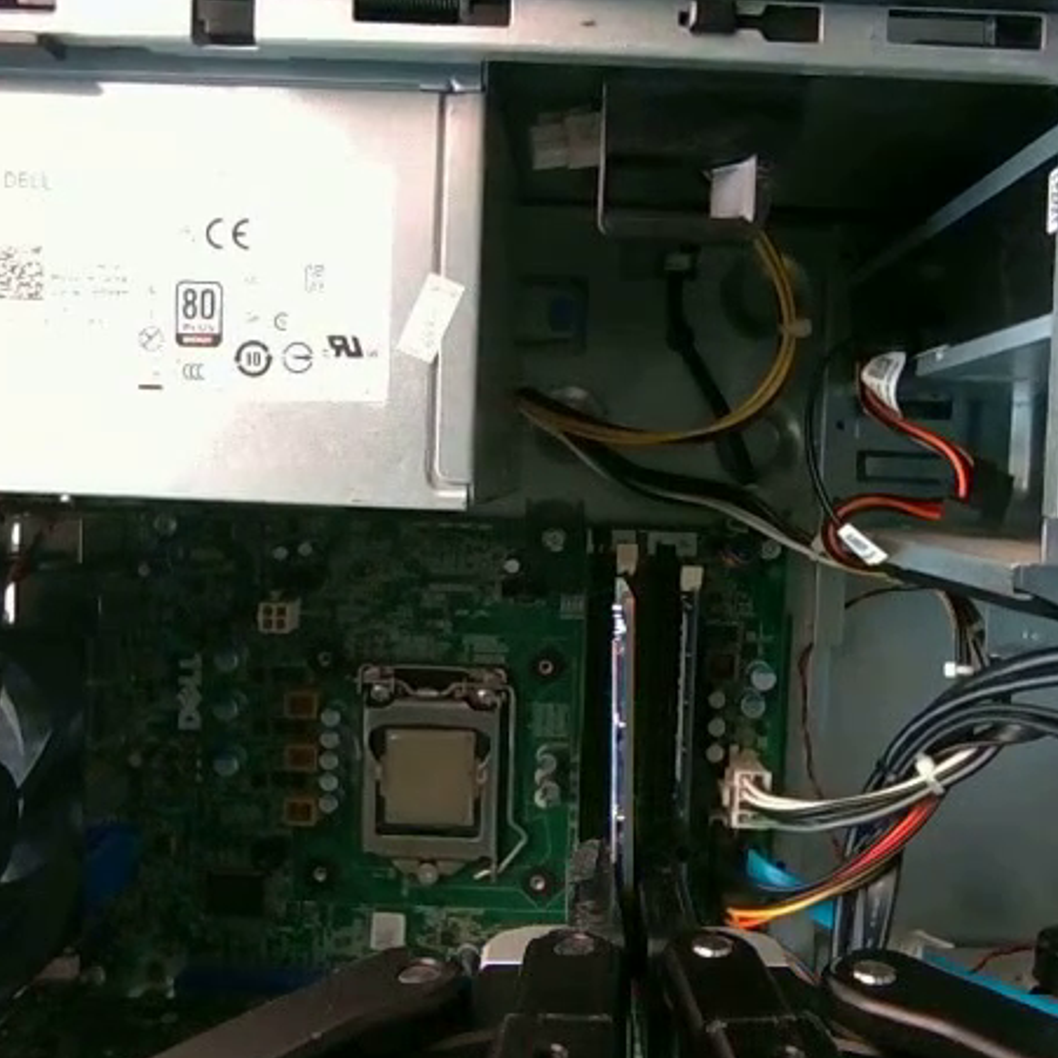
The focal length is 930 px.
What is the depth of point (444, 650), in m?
0.315
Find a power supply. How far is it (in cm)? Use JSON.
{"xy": [151, 273], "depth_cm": 16.9}
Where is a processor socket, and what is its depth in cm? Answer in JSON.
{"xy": [435, 791], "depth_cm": 31.1}
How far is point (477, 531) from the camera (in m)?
0.314
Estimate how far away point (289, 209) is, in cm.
16.9
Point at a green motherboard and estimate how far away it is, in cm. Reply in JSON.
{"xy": [221, 695], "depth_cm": 31.5}
